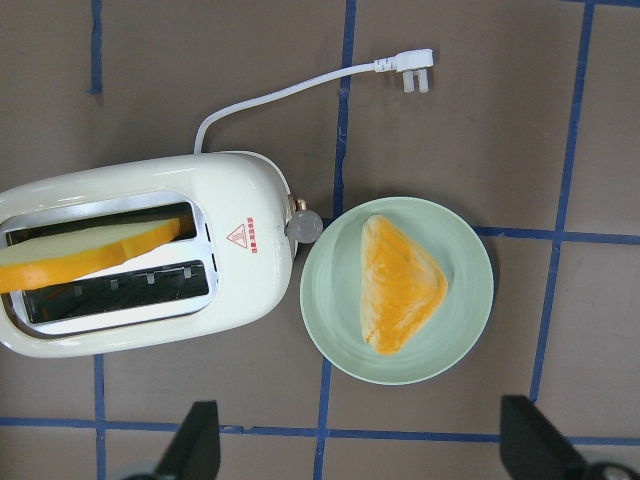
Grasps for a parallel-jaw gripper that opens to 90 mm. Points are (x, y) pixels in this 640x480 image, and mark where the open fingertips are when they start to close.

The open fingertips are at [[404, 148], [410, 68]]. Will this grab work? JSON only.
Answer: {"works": false, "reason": "finger_hits_object"}

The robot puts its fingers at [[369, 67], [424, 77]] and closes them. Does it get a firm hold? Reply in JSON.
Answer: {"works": false, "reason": "slips"}

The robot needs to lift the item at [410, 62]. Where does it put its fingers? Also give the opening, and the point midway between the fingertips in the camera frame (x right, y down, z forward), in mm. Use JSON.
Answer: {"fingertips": [[395, 101], [399, 42]], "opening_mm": 56, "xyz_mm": [70, -162, 455]}

